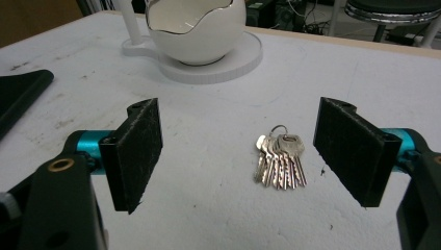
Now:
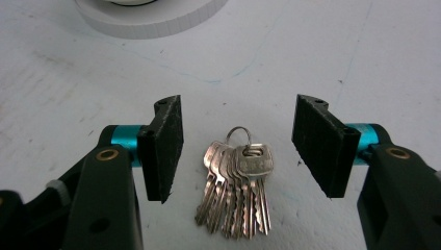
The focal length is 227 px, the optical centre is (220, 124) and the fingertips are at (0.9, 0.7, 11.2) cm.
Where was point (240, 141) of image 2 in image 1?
[281, 132]
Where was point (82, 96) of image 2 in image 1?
[167, 115]
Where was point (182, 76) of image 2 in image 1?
[234, 103]
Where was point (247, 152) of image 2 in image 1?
[285, 138]
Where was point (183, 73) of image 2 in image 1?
[234, 102]
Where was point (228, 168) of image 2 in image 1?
[273, 148]
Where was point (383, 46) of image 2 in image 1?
[369, 85]
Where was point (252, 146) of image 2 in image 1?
[288, 135]
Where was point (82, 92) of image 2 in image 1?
[167, 112]
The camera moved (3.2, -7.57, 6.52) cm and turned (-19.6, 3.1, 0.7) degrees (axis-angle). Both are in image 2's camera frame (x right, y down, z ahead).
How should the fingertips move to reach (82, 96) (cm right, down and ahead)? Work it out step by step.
Match in image 1: (167, 115)
Lens distortion: small
With the camera's turn undone = (167, 115) rotated by (19.6, -3.1, -0.7) degrees = (149, 33)
Parallax in x = 149 - 82 = 67 px
Pixels from centre = 149 - 220 = -71 px
Depth = (focal length · move right - pixels from centre · move ahead) / parallax = (227 · 3.2 - (-71) · 6.52) / 67 = (726.4 - (-462.92)) / 67 = 1189.32 / 67 = 17.8 cm
Right of the camera = (x - centre x) · depth / focal length = (82 - 220) · 17.8 / 227 = -10.8 cm
Down from the camera = (y - centre y) · depth / focal length = (96 - 124) · 17.8 / 227 = -2.2 cm
Offset = (right, down, depth) - fingertips = (-10.8, -2.2, 17.8) - (0.9, 0.7, 11.2) = (-11.7, -2.9, 6.6) cm
Between the fingers? no
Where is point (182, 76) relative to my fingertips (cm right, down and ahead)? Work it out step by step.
Match in image 1: (234, 103)
Lens distortion: small
With the camera's turn undone = (234, 103) rotated by (19.6, -3.1, -0.7) degrees = (222, 19)
Parallax in y = 19 - 76 = -57 px
Pixels from centre = 19 - 124 = -105 px
Depth = (focal length · move down - pixels from centre · move ahead) / parallax = (227 · (-7.57) - (-105) · 6.52) / (-57) = (-1718.39 - (-684.6)) / (-57) = -1033.79 / (-57) = 18.1 cm
Right of the camera = (x - centre x) · depth / focal length = (182 - 220) · 18.1 / 227 = -3.0 cm
Down from the camera = (y - centre y) · depth / focal length = (76 - 124) · 18.1 / 227 = -3.8 cm
Offset = (right, down, depth) - fingertips = (-3.0, -3.8, 18.1) - (0.9, 0.7, 11.2) = (-3.9, -4.5, 6.9) cm
Between the fingers? no
